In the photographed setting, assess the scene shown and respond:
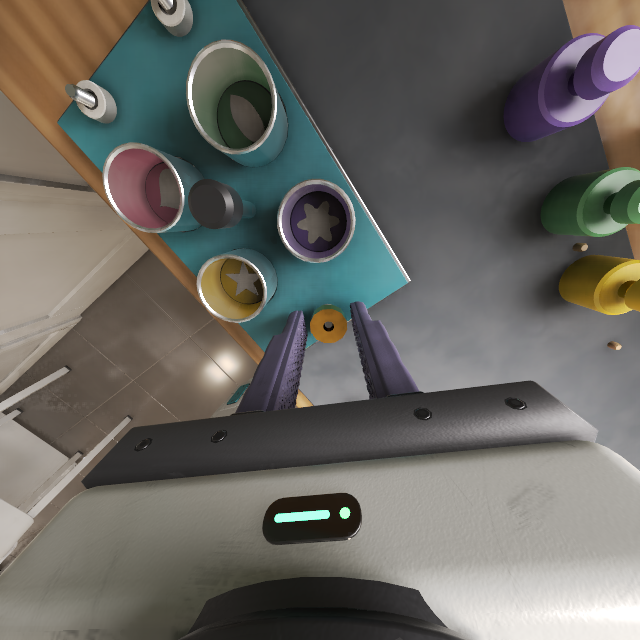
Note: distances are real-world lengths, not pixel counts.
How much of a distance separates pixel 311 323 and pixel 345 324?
1.05 inches

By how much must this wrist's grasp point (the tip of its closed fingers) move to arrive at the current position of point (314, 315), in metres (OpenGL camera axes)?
(-0.011, 0.003, 0.015)

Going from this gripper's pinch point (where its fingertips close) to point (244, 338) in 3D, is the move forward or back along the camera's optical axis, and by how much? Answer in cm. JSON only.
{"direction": "forward", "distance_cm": 6.3}

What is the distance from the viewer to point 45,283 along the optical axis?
2.588 ft

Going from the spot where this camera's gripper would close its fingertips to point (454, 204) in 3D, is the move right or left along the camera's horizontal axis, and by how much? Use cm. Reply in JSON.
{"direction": "right", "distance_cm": 10.5}

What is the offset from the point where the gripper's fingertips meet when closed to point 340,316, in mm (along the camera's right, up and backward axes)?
(9, 2, 16)

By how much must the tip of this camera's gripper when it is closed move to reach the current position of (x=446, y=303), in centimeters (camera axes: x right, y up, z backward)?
(11.4, 1.6, -2.9)

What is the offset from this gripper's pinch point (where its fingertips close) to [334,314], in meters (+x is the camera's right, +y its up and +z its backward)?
(0.004, 0.004, 0.016)

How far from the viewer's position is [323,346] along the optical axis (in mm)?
258

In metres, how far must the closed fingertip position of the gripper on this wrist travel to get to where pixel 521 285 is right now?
0.183

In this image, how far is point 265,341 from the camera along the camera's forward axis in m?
0.234

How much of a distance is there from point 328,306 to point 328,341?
0.093 ft

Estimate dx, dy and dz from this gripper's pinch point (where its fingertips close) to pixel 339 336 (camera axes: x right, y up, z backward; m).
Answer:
(0.009, -0.014, 0.009)

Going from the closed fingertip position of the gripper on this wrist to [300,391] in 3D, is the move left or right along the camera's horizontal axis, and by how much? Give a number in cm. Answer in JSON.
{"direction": "left", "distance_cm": 3.0}

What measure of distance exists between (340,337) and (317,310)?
0.029 m

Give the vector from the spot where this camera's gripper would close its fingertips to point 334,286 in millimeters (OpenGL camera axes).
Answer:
(6, 28, -4)

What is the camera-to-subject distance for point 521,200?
8.00 inches

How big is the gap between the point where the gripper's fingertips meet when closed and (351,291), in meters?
0.032

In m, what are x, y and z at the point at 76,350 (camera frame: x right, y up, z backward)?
(-1.268, -0.159, -1.290)

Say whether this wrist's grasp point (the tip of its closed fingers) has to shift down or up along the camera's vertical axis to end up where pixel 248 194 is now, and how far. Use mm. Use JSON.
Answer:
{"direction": "up", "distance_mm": 95}
